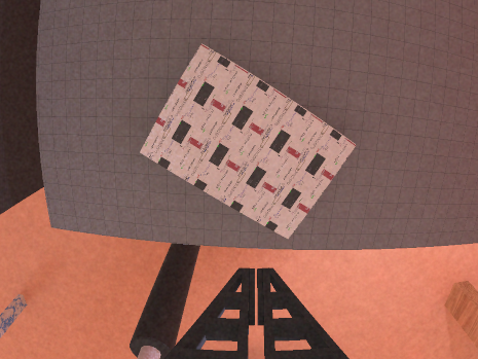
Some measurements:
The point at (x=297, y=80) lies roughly 319 mm from the fingertips.
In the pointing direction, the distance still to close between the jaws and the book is 268 mm.
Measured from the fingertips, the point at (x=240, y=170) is 271 mm away.
